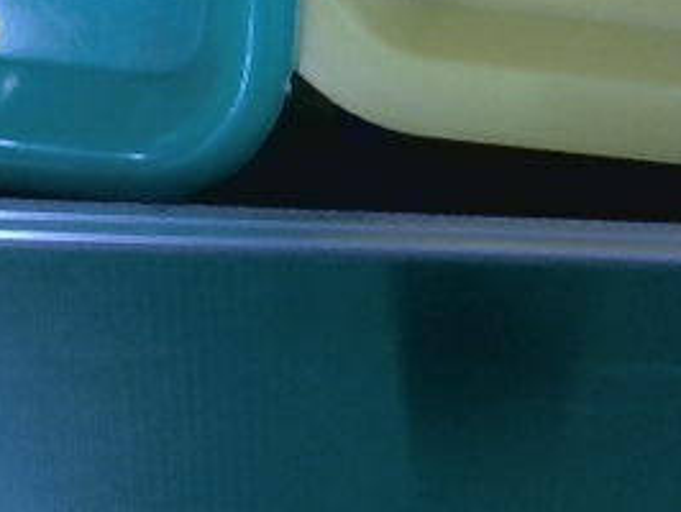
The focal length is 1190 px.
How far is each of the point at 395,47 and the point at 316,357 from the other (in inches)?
2.41

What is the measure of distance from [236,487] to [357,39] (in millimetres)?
80

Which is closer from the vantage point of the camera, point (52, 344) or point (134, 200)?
point (52, 344)

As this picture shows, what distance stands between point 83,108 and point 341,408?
8.3 cm

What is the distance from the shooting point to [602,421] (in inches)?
7.16

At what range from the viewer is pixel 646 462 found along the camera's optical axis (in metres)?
0.183

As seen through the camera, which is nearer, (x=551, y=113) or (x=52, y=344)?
(x=52, y=344)

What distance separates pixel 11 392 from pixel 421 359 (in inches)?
2.49

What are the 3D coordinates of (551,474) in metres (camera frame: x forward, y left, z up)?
(0.185, -0.033, -0.034)

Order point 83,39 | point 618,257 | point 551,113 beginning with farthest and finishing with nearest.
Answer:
point 83,39
point 551,113
point 618,257

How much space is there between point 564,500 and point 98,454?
0.073 metres

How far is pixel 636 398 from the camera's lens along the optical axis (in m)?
0.181

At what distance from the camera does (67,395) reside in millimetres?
190

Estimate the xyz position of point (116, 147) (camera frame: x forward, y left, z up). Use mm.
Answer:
(219, 40, 20)

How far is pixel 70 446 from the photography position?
0.630 ft

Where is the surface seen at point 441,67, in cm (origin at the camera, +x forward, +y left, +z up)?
(21.1, -1.8, 3.4)

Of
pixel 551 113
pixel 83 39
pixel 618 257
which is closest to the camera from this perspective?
pixel 618 257

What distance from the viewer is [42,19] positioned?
0.789 feet

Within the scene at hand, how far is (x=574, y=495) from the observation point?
0.185m

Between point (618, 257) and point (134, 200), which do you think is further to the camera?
point (134, 200)

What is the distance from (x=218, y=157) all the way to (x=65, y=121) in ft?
0.106

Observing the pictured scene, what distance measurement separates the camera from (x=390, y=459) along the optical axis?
18.7 cm

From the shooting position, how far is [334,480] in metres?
0.189
